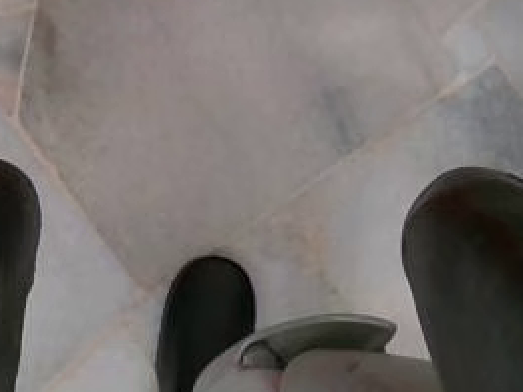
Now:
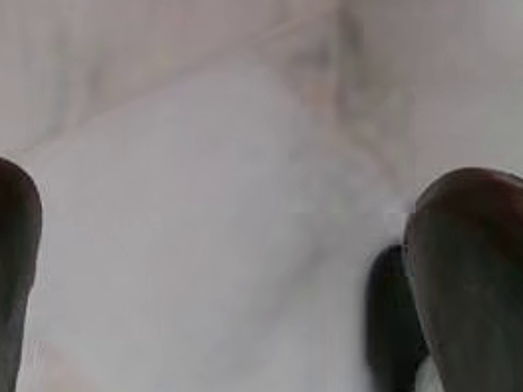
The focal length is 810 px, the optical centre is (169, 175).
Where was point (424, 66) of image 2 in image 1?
[113, 76]
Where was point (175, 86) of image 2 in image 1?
out of view
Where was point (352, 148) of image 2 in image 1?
[33, 148]
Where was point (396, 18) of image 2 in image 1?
[92, 26]
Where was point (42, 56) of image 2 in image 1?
out of view
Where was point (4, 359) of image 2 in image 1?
on the gripper
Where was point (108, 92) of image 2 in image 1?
out of view
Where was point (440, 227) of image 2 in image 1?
on the gripper
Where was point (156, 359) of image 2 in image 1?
out of view
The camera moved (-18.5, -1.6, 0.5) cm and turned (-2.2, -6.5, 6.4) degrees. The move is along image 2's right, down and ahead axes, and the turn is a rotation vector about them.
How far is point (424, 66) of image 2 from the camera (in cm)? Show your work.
In image 1: (113, 76)
Lens distortion: small
With the camera's turn undone = (113, 76) rotated by (2.2, 6.5, -6.4) degrees = (192, 46)
Shift in x = 192 - 424 = -232 px
Pixels from centre = 192 - 169 = 23 px
Depth = (focal length * move right - pixels from centre * move ahead) / shift = (810 * (-18.5) - 23 * 0.5) / (-232) = (-14985 - 11.5) / (-232) = -14996.5 / (-232) = 64.6 cm
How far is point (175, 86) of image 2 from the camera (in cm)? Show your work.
In image 1: out of view, so can't triangulate
Estimated depth: about 65.9 cm
